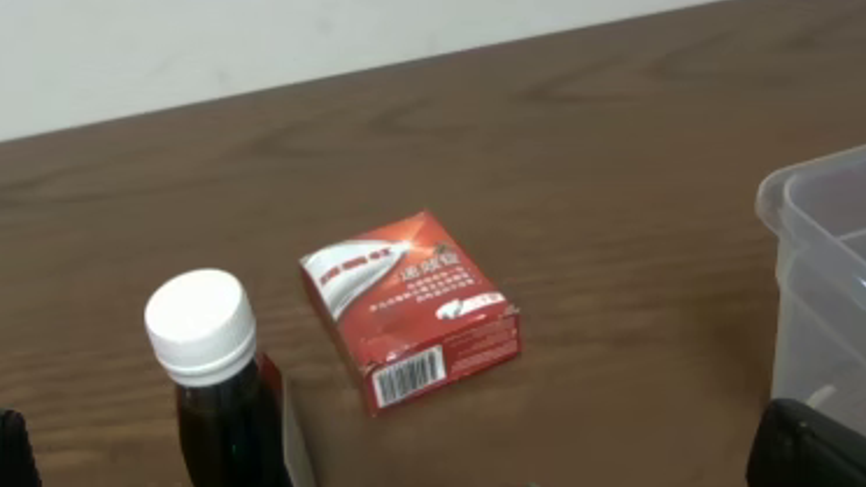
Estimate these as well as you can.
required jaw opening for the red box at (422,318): 6.7 centimeters
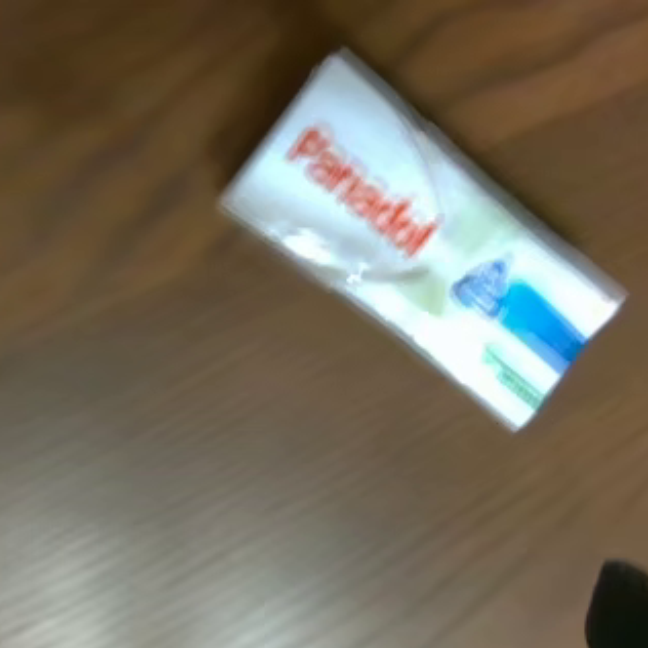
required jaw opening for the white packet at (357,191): 5.2 centimeters
